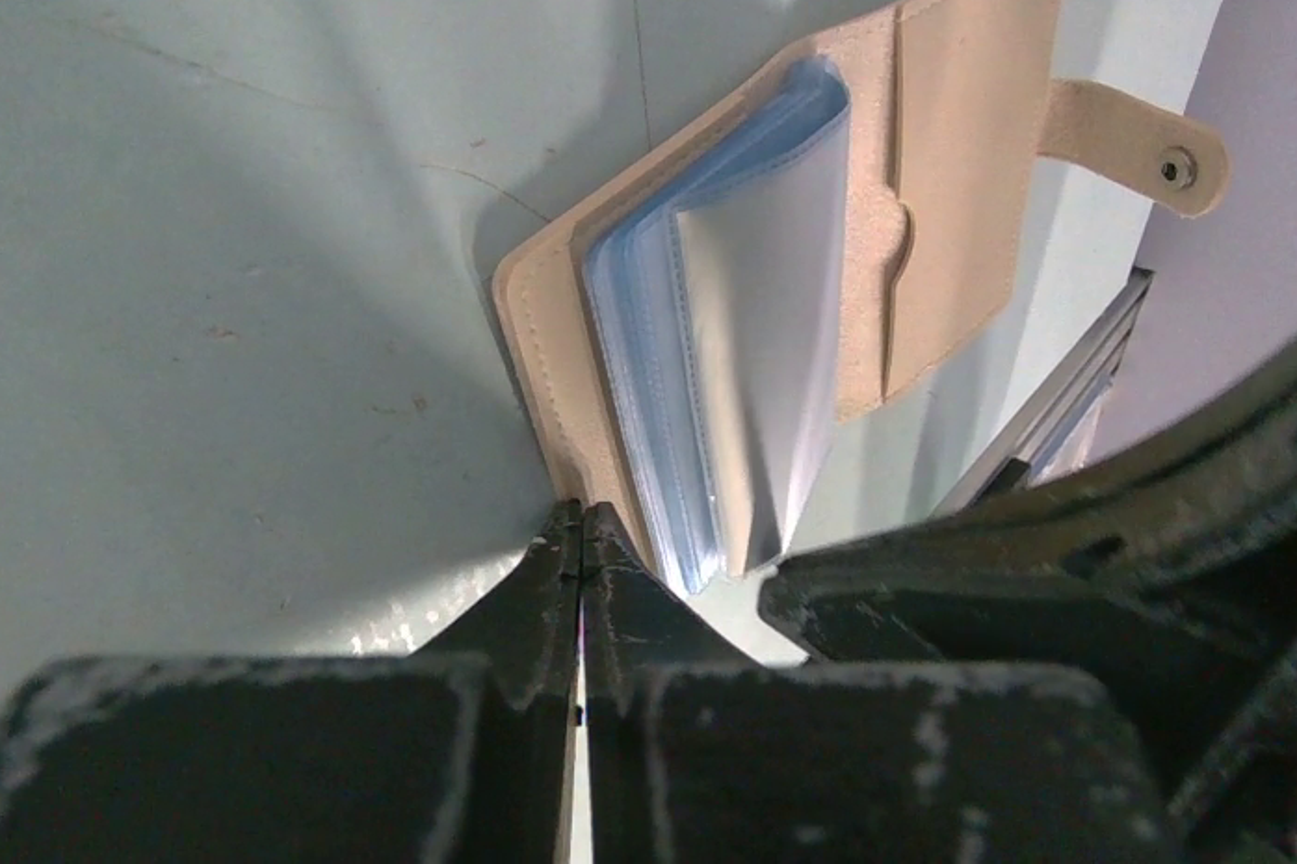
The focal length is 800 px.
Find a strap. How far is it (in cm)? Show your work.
Position in the image: (1145, 147)
Edges: (1049, 108), (1226, 185)
Size in pixels = sqrt((1226 - 1049)^2 + (185 - 108)^2) = 193 px
Actual size ≈ 4.7 cm
Depth = focal length * actual size / size in pixels = 800 * 4.7 / 193 = 19.5 cm
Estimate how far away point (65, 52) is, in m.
0.070
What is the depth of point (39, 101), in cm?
7.0
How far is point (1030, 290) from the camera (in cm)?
33.3
